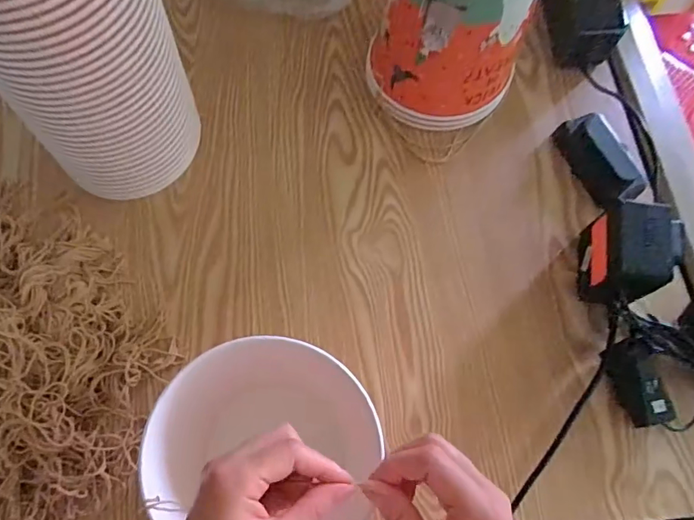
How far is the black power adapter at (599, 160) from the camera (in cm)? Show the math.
Edges: (573, 119), (623, 201)
True size ≈ 10.4 cm
Size in pixels = √((623 − 573)² + (201 − 119)²) = 96 px
Focal length ≈ 460 px
Depth = focal length × true size / size in pixels = 460 × 10.4 / 96 = 49.8 cm
